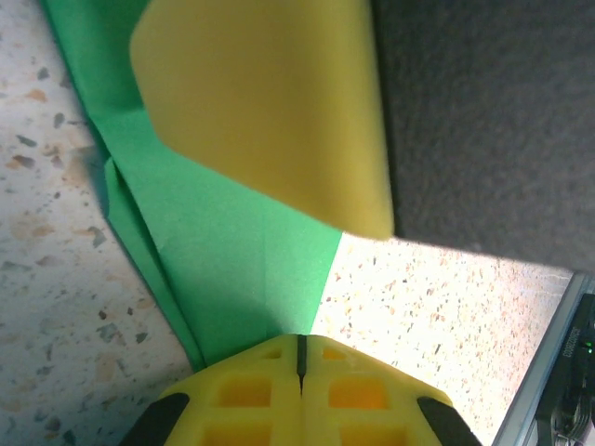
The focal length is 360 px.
Check the wrist cam and decide if the hand goes up or down to aim at the green paper near (243, 280).
Up.
Does the green paper near (243, 280) appear on the right-hand side relative to the gripper? Yes or no?
No.
